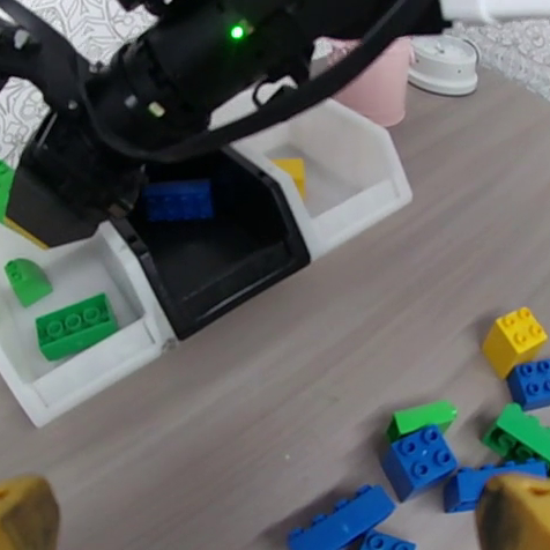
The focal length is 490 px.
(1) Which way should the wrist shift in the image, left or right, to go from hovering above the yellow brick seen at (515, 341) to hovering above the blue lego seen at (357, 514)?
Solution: left
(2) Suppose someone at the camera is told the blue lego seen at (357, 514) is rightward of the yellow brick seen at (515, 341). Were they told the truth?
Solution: no
